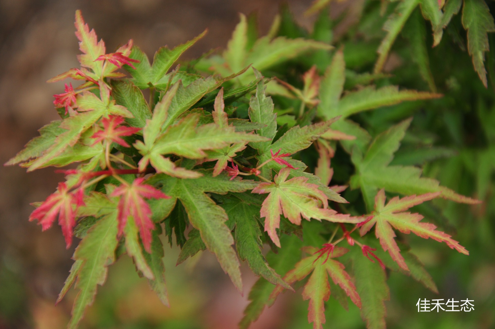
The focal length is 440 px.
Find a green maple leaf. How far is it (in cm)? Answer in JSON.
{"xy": [184, 136], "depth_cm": 15.4}
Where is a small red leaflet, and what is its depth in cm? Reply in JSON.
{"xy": [60, 209], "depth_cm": 14.9}
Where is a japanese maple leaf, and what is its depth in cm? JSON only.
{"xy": [295, 202], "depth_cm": 16.1}
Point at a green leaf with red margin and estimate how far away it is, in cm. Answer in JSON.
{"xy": [209, 213], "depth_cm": 15.9}
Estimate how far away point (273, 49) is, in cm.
22.8
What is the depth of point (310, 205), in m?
0.158
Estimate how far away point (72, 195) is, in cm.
14.9
